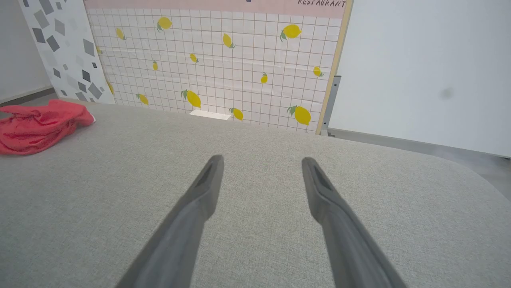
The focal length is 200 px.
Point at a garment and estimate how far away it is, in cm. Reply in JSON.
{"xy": [40, 123], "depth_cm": 36.9}
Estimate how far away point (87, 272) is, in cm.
20.4
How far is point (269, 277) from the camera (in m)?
0.205
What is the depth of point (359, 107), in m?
1.020
